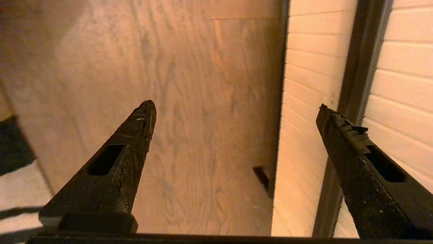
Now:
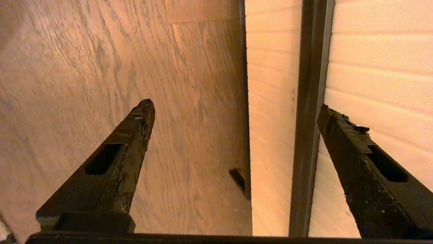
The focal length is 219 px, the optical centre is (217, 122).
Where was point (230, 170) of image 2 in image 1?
[254, 168]
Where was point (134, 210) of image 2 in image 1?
[159, 194]
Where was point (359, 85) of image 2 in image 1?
[409, 94]
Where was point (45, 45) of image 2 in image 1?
[99, 34]
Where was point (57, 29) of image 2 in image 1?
[110, 19]
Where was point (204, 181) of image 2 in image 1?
[228, 175]
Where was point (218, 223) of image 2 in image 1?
[237, 217]
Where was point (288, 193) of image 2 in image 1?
[315, 195]
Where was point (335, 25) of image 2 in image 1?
[389, 33]
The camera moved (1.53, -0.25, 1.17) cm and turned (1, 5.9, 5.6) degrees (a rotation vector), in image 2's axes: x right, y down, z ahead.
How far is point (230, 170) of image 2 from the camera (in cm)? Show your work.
Match in image 1: (254, 168)
Lens distortion: small
With the camera's turn undone = (254, 168) rotated by (-1, -5.9, -5.6) degrees = (236, 169)
Parallax in x = 236 - 230 = 6 px, too small to triangulate
Depth: about 53.9 cm
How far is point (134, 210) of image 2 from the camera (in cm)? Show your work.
Match in image 1: (159, 194)
Lens distortion: small
With the camera's turn undone = (159, 194) rotated by (-1, -5.9, -5.6) degrees = (142, 207)
Parallax in x = 142 - 134 = 8 px, too small to triangulate
Depth: about 48.0 cm
